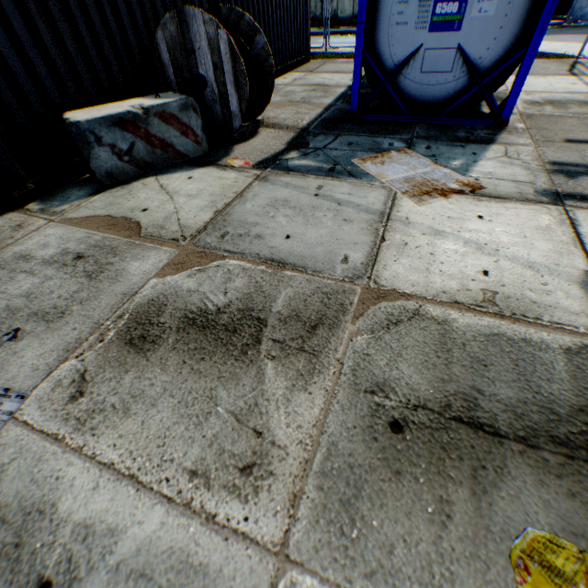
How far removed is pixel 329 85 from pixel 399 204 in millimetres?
7087

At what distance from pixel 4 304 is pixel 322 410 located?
3022mm

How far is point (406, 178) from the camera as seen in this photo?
13.6ft

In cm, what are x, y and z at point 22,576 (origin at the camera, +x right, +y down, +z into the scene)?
(-128, 133, 138)

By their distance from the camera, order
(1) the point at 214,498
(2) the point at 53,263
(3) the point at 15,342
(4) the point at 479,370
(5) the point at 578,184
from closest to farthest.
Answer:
1. (1) the point at 214,498
2. (4) the point at 479,370
3. (3) the point at 15,342
4. (2) the point at 53,263
5. (5) the point at 578,184

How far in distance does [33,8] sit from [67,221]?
2732 mm

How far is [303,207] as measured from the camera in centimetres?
370

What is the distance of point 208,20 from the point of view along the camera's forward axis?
14.3 feet

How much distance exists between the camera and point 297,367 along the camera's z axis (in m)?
2.10

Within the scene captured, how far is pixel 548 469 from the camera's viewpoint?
1.59 metres

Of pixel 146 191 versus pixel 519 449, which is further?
pixel 146 191

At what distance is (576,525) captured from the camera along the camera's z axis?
142 cm

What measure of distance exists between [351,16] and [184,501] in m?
31.1

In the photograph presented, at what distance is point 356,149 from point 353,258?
2.99 m

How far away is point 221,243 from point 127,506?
236cm

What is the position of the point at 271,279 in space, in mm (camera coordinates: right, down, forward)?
(-212, -134, 2770)

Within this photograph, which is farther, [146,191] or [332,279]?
[146,191]

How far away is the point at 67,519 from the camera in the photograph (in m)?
1.53

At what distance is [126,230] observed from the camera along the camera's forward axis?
11.5 feet

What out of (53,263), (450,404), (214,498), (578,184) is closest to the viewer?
(214,498)

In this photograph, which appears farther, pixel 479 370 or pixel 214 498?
pixel 479 370

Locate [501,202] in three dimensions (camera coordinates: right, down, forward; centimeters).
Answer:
(251, -111, 356)

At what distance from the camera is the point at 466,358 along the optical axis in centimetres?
209
